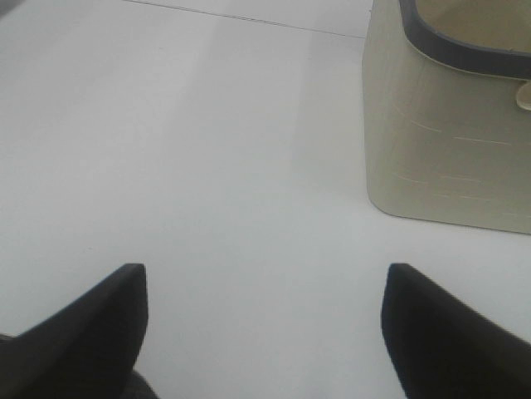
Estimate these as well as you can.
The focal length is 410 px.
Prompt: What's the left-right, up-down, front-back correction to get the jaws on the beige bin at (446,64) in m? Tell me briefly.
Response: Travel 0.129 meters to the right, 0.047 meters up and 0.196 meters forward.

